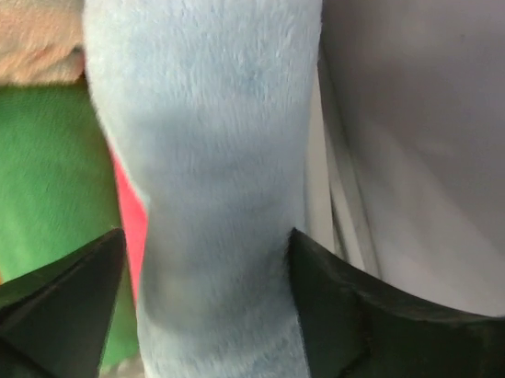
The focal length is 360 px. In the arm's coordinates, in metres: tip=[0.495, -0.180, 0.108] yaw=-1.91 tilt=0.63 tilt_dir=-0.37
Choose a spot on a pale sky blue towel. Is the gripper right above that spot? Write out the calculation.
Pale sky blue towel: pixel (211, 159)
Spot straight below the gripper: (204, 238)
Gap right in the image ~ 0.003 m
Gap up in the image ~ 0.036 m
Image right, in the arm's axes = (cos(yaw), sin(yaw)) = (cos(-1.91), sin(-1.91)) = (-0.333, -0.943)
Image up, in the arm's axes = (-sin(yaw), cos(yaw)) = (0.943, -0.333)
Move = gap right * image right + gap up * image up = 0.003 * (-0.333, -0.943) + 0.036 * (0.943, -0.333) = (0.033, -0.015) m
New position = tip + move = (0.495, -0.180) + (0.033, -0.015) = (0.528, -0.195) m
Distance to move = sqrt(0.033**2 + (-0.015)**2) = 0.036 m
Lined up (within 0.02 m)? 0.036 >= 0.02, so no
